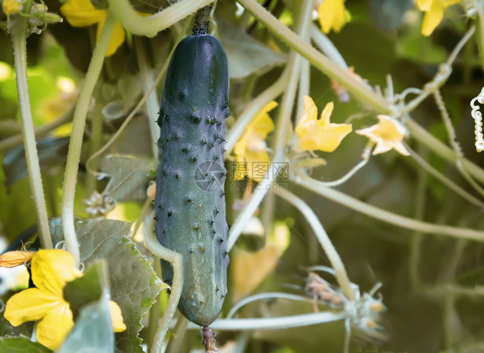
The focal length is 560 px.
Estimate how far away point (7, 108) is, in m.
0.307
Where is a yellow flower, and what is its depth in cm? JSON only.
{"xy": [254, 146], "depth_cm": 27.9}
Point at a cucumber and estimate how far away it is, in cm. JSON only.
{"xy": [195, 173], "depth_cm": 22.9}
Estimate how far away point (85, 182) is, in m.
0.286
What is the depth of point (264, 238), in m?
0.329
